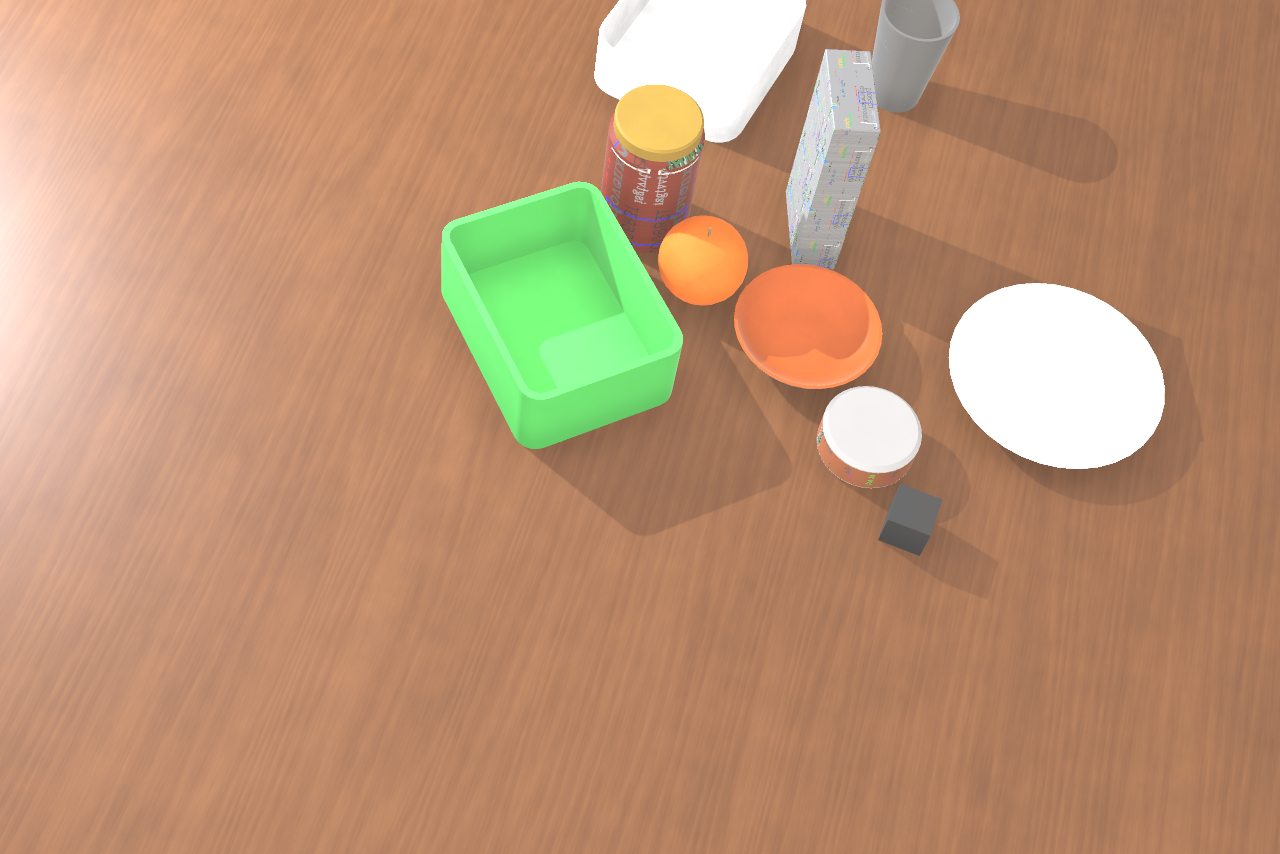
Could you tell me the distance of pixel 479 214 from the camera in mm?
1459

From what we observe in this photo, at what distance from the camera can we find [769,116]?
65.13 inches

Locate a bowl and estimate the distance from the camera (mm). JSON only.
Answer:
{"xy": [808, 326], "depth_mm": 1527}

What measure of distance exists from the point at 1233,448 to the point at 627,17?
69.7 centimetres

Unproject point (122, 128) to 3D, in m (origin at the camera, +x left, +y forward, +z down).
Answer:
(0.473, 1.566, -0.273)

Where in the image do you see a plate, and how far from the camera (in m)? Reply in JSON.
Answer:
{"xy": [1056, 376], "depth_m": 1.527}

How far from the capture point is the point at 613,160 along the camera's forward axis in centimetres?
147.0

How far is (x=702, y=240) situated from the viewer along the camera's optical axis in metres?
1.478

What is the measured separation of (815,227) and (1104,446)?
315 mm

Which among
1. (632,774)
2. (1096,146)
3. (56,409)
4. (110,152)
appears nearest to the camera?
(632,774)

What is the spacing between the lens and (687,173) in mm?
1468

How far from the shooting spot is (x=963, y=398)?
1482mm

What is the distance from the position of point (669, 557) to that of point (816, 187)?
0.342 meters

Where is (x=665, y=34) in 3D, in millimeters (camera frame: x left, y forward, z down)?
(-25, 1691, -387)

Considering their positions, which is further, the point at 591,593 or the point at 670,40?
the point at 670,40

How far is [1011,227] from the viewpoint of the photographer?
5.297 feet

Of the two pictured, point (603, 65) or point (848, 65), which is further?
point (603, 65)

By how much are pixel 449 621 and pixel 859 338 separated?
0.447 m

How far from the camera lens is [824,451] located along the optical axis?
1.446 meters
